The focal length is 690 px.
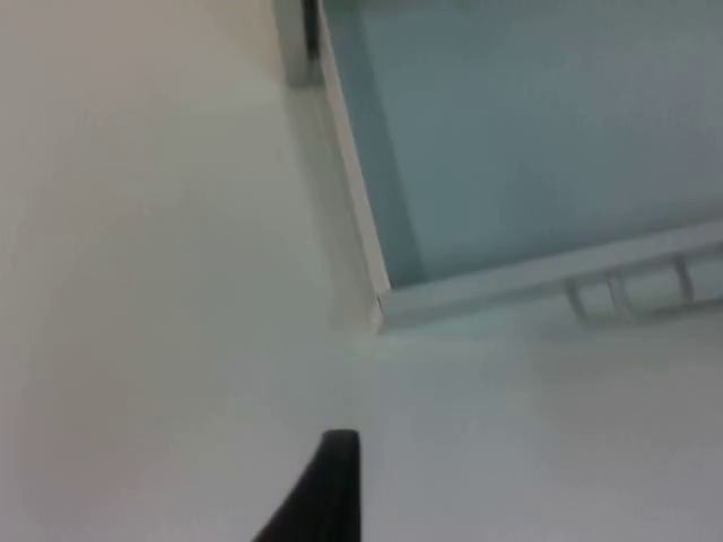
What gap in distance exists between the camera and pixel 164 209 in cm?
40.3

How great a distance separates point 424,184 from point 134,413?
0.20 m

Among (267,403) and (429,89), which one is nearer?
(267,403)

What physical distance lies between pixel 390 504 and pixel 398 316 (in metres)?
0.10

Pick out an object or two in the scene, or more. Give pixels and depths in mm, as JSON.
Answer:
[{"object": "handle", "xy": [630, 293], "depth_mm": 392}]

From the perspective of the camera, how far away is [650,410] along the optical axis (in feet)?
1.21

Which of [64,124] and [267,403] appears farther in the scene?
[64,124]

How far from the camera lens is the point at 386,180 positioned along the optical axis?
41.0 centimetres

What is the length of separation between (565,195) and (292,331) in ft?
0.58

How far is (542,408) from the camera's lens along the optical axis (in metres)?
0.37

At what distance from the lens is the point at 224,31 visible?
44.5 centimetres

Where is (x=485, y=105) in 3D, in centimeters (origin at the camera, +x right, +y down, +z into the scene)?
(7.3, -11.0, 42.8)

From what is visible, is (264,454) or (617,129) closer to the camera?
(264,454)

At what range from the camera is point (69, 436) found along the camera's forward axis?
1.182ft

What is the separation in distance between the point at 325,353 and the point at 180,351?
79 mm

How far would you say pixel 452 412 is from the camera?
0.37 metres

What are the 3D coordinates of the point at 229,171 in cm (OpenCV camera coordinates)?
(-8.1, -6.7, 41.2)

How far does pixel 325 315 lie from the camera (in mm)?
383
